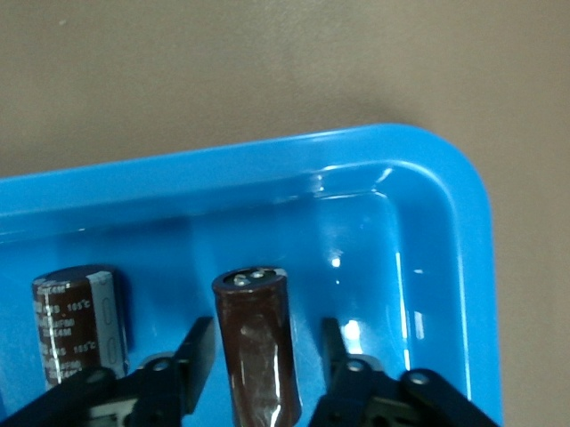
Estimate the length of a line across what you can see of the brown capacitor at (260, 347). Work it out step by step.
Actual size ≈ 2.5 cm
Opposite edges: (224, 351), (292, 344)
Size in pixels = √((292 − 224)² + (351 − 344)²) = 68 px
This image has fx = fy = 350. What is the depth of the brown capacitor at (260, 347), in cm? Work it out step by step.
Depth = focal length × actual size / size in pixels = 350 × 2.5 / 68 = 12.9 cm
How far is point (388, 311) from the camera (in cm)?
15.3
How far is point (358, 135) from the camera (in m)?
0.114
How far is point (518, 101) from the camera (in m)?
0.142
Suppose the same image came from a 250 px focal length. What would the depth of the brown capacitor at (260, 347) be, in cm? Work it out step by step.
Depth = focal length × actual size / size in pixels = 250 × 2.5 / 68 = 9.2 cm
